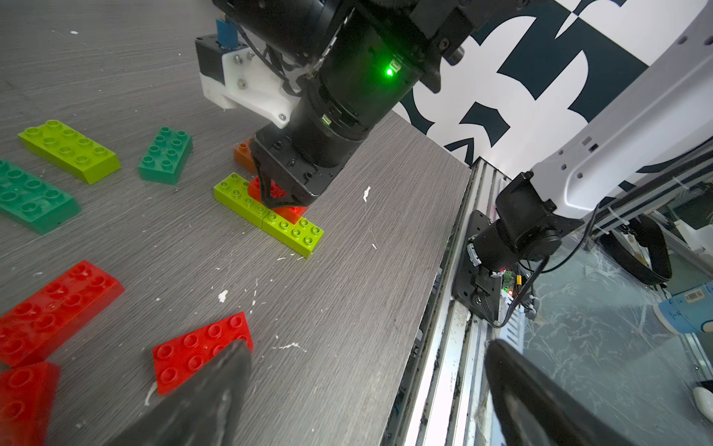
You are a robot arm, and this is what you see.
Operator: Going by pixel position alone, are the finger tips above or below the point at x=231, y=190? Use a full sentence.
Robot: In the frame, the finger tips are below the point at x=231, y=190.
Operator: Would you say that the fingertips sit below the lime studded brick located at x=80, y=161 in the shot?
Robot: Yes.
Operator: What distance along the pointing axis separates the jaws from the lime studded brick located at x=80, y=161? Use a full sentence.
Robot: The forward offset of the lime studded brick located at x=80, y=161 from the gripper's fingertips along the gripper's pointing direction is 16.5 centimetres.
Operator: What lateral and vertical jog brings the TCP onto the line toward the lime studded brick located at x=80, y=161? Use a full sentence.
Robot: The alignment correction needed for the lime studded brick located at x=80, y=161 in the tool frame is 26.3 centimetres to the left and 2.4 centimetres up.
